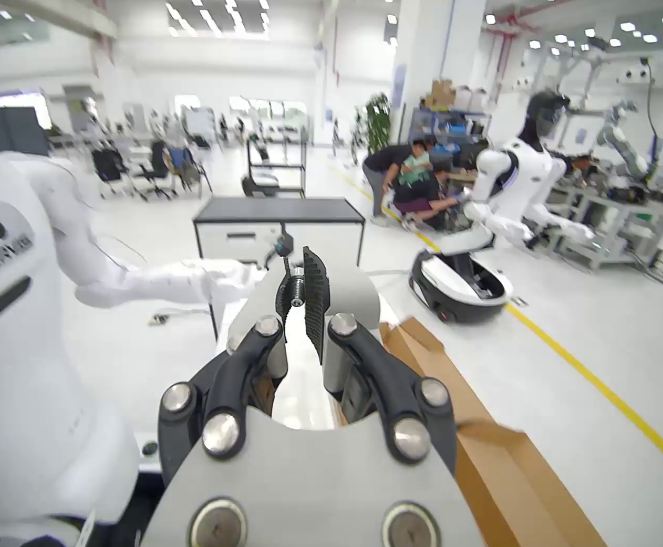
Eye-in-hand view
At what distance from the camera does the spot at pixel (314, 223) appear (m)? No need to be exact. about 1.1 m
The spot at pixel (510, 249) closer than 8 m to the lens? yes
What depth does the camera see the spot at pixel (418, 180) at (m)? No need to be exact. about 3.2 m
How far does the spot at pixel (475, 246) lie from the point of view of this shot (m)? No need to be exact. about 1.8 m
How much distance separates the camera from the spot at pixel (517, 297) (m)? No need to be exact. about 2.3 m
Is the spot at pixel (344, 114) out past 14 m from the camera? no
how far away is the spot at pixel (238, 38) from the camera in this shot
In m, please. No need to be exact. about 5.1 m
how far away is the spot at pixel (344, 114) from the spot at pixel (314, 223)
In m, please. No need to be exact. about 6.5 m
